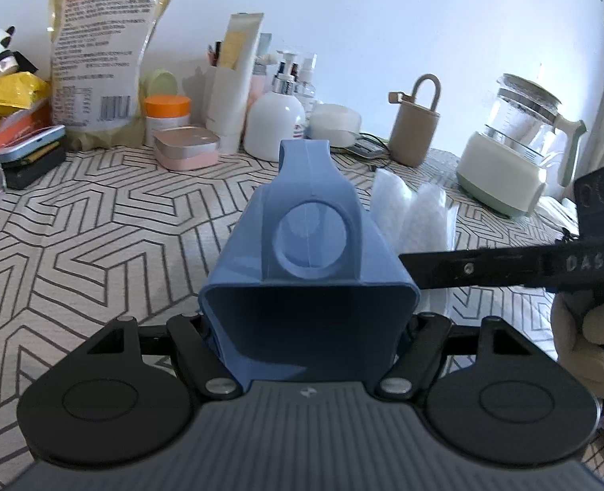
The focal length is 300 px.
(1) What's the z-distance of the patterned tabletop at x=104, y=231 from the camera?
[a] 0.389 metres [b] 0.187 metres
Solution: b
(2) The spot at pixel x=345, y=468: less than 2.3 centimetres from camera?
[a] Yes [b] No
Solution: b
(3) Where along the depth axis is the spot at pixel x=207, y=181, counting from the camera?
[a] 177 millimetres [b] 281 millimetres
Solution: b
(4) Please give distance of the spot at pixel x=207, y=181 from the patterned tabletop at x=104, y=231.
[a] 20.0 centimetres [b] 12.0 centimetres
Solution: b
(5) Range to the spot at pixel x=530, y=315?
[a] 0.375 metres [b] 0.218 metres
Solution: b
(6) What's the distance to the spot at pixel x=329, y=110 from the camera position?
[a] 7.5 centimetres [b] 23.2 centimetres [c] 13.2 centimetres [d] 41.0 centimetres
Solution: d
